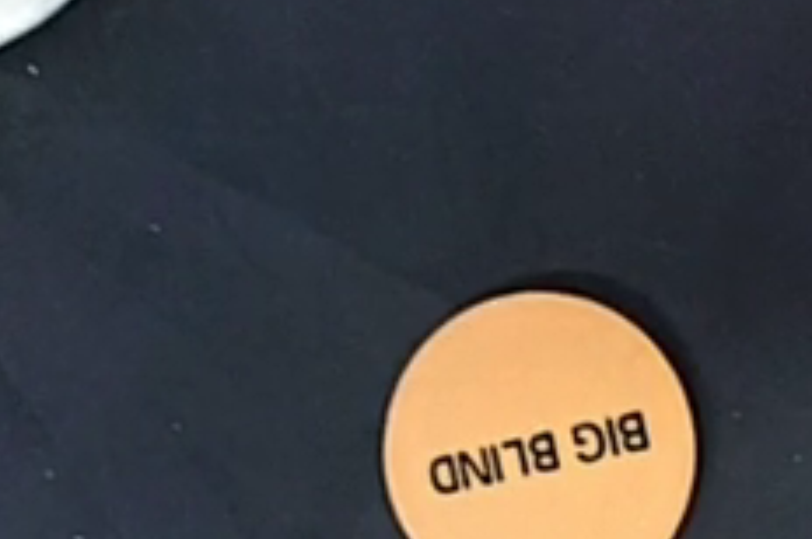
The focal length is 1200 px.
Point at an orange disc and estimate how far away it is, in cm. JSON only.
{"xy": [540, 453], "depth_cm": 18.1}
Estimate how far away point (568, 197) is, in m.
0.184
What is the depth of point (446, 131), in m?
0.190
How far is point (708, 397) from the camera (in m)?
0.176
